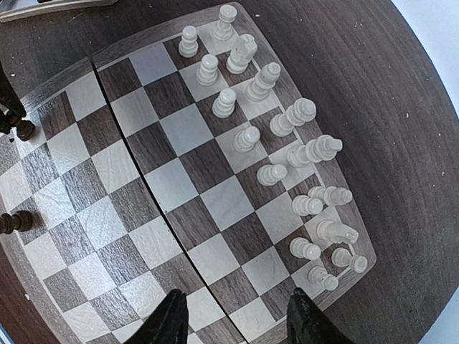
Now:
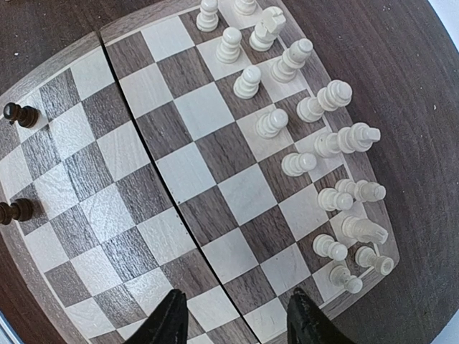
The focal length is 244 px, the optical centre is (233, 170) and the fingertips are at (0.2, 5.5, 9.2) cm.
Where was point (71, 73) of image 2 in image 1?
[66, 95]
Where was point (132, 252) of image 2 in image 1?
[125, 258]
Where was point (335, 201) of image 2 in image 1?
[306, 207]
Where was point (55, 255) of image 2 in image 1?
[53, 263]
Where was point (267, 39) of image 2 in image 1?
[242, 62]
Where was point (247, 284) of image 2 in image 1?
[230, 285]
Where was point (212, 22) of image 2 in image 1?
[192, 49]
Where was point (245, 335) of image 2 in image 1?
[232, 333]
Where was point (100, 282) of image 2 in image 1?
[96, 286]
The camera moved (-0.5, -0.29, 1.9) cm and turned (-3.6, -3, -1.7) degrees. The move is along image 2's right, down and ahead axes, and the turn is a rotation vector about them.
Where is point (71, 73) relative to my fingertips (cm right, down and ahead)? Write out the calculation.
Same point in image 1: (66, 95)
Lens distortion: large, but it has little effect on this depth
With the camera's turn undone = (66, 95) rotated by (3.6, 3, 1.7) degrees = (83, 76)
Disparity in x = 83 - 71 = 12 px
Pixels from centre = 83 - 233 = -150 px
Depth = (focal length * move right - pixels from centre * move ahead) / disparity = (244 * (-0.5) - (-150) * 1.9) / 12 = (-122 - (-285)) / 12 = 163 / 12 = 13.6 cm
Right of the camera ~ -11.4 cm
Down from the camera ~ -6.8 cm
From the fingertips = (right, down, depth) - fingertips = (-11.4, -6.8, 13.6) - (0.2, 5.5, 9.2) = (-11.6, -12.3, 4.4) cm
Is that point where the fingertips would close? no
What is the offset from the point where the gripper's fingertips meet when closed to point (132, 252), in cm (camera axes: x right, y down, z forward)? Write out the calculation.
Same point in image 1: (125, 258)
Lens distortion: too large to triangulate
Estimated depth ~ 14.2 cm
Right of the camera ~ -6.5 cm
Down from the camera ~ 5.3 cm
From the fingertips = (right, down, depth) - fingertips = (-6.5, 5.3, 14.2) - (0.2, 5.5, 9.2) = (-6.7, -0.2, 5.0) cm
Is that point where the fingertips would close? no
